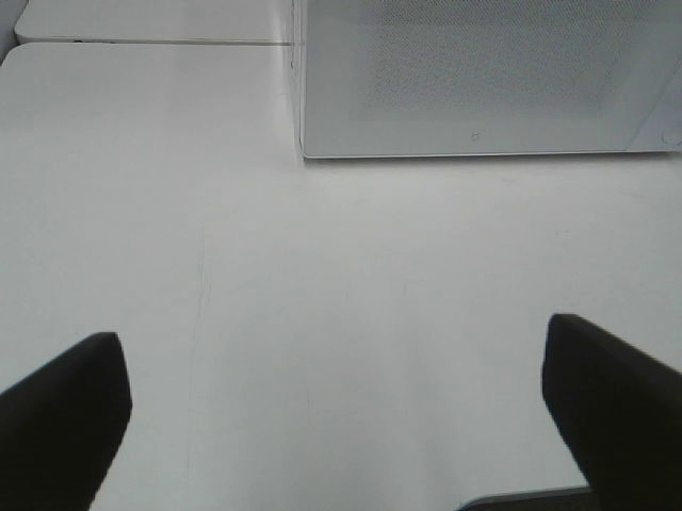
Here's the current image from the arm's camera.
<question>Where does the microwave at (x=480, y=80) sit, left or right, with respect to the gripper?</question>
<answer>Right</answer>
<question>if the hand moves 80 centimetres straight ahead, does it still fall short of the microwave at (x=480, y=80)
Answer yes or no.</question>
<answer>No</answer>
